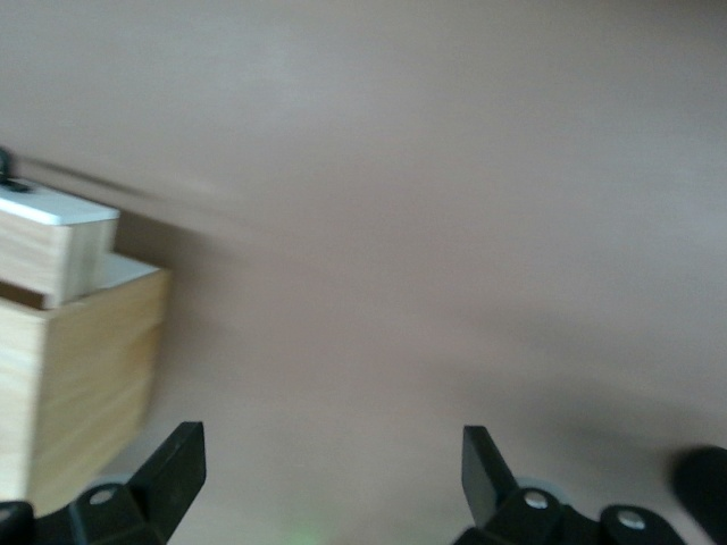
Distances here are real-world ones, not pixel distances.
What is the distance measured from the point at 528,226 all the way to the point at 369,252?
18.9 centimetres

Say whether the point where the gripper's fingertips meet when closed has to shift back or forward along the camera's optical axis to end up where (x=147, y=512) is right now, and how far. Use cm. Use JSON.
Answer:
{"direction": "back", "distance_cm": 5.0}

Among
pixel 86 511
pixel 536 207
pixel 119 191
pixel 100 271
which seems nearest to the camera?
pixel 86 511

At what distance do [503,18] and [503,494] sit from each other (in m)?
0.49

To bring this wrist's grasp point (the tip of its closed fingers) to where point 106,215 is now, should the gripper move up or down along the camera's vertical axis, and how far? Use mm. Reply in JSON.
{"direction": "up", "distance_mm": 119}

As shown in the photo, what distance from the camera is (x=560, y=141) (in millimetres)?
485

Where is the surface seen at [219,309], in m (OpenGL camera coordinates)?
(-0.192, -0.046, -0.576)

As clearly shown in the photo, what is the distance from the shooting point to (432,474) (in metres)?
0.60

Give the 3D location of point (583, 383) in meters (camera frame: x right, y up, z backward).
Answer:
(0.271, -0.136, -0.545)

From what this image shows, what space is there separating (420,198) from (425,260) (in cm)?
7.5

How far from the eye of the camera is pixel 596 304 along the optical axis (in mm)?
522

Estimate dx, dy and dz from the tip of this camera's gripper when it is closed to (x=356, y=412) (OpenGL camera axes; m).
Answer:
(-0.003, -0.126, -0.424)

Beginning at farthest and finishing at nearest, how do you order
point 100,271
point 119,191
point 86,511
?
point 119,191 → point 100,271 → point 86,511

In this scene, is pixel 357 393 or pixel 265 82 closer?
pixel 265 82

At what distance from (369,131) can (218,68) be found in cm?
19.1

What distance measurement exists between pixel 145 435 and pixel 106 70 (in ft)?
1.61

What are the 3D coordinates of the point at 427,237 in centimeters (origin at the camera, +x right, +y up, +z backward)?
(7.3, 4.3, -52.6)

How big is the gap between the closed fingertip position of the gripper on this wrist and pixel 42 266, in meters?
0.37

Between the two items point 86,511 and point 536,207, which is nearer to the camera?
point 86,511

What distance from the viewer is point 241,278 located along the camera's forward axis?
1.848ft

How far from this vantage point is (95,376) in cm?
47.6

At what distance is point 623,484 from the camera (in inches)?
22.37

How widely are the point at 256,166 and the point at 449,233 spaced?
0.803 ft

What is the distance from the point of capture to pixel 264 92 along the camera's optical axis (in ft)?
1.67

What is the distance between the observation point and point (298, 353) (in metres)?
0.58

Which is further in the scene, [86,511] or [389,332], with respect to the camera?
[389,332]

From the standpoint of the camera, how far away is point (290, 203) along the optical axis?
0.53 meters
